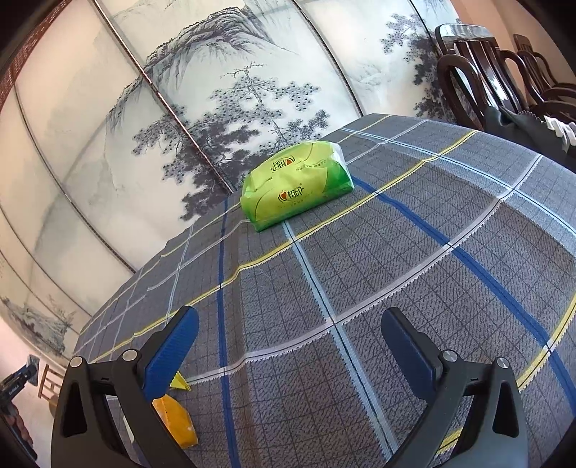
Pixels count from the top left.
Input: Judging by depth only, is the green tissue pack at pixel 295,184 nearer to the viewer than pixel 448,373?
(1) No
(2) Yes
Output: 1
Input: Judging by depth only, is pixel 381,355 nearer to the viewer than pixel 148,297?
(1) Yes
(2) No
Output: 1
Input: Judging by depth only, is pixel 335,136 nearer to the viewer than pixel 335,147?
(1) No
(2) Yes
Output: 1
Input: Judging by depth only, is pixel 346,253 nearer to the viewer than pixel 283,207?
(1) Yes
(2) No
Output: 1
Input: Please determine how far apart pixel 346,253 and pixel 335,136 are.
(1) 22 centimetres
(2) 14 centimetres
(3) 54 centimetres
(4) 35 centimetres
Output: 4
